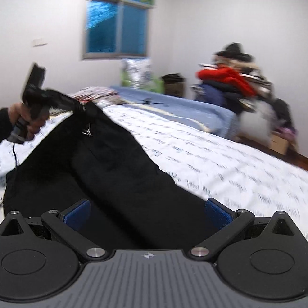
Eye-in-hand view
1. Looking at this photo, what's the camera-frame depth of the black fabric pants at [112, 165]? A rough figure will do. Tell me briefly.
Close to 35 cm.
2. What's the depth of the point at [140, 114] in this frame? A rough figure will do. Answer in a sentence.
It's 83 cm away.
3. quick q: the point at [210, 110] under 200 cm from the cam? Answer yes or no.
yes
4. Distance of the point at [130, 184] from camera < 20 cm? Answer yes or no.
no
